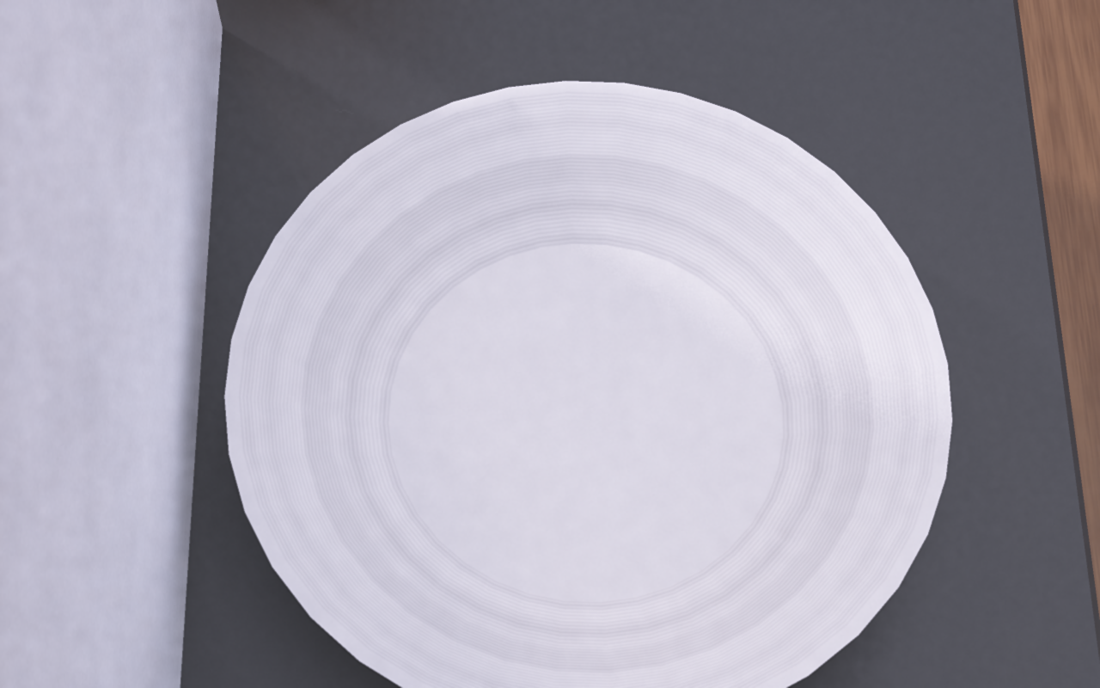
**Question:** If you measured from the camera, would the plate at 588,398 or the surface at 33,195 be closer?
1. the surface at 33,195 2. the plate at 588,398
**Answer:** 1.

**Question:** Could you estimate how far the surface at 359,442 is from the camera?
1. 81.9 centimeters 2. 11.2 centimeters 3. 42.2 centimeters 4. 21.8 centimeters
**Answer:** 3.

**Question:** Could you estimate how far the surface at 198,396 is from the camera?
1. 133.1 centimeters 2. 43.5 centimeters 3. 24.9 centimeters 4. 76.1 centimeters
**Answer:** 2.

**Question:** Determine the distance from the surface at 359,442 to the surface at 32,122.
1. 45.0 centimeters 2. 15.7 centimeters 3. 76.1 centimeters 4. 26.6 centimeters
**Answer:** 2.

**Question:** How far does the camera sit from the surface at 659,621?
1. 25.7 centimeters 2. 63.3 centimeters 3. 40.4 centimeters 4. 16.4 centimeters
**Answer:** 3.

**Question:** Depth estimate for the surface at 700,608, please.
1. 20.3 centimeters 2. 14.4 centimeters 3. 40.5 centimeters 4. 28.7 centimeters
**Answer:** 3.

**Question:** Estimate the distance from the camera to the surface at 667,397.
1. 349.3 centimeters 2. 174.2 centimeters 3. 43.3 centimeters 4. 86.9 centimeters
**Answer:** 3.

